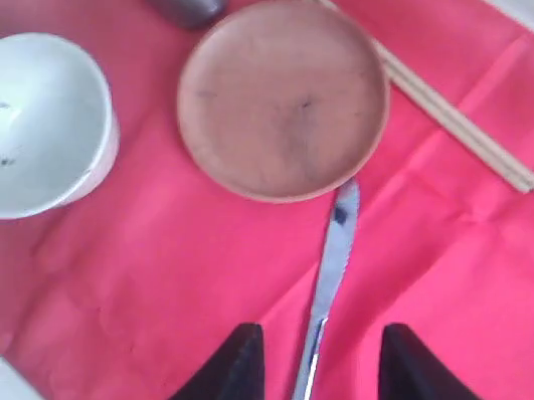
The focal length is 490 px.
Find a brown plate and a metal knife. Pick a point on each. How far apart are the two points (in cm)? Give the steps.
Brown plate: at (285, 85), depth: about 35.2 cm
Metal knife: at (340, 233), depth: about 33.0 cm
Difference across the image: about 11.1 cm
Depth difference = 35.2 - 33.0 = 2.2 cm
Distance = sqrt(difference across the image^2 + depth difference^2) = sqrt(11.1^2 + 2.2^2) = 11.3 cm
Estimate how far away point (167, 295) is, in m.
0.34
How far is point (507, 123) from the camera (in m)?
0.33
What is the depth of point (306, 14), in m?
0.35
